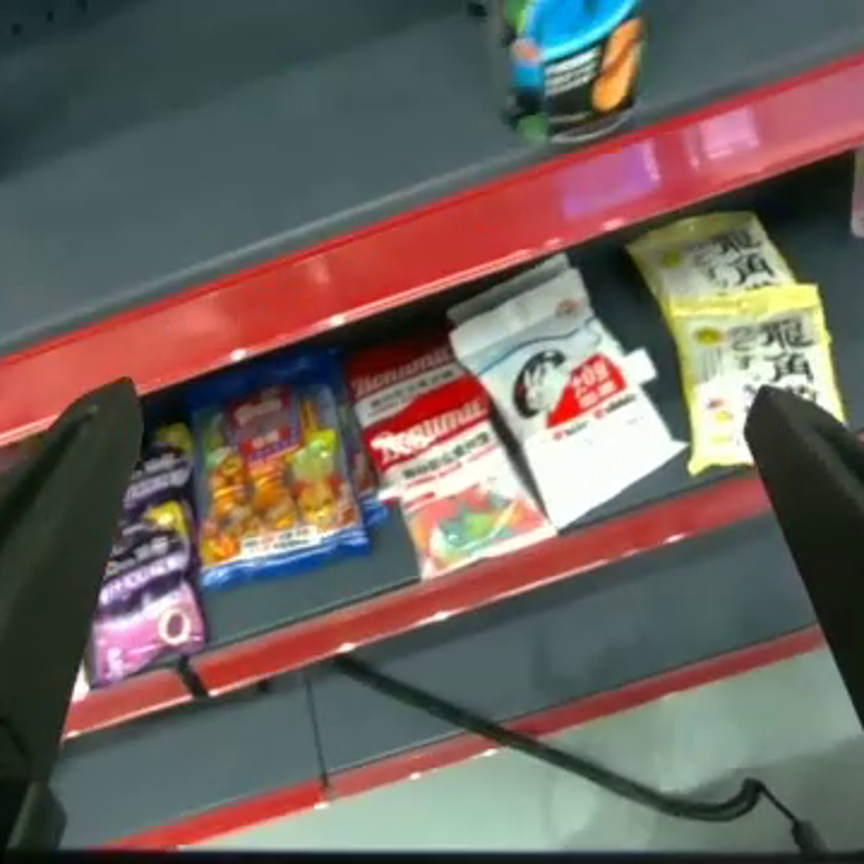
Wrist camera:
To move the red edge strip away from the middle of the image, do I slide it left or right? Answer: Right
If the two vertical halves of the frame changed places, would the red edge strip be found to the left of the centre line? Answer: Yes
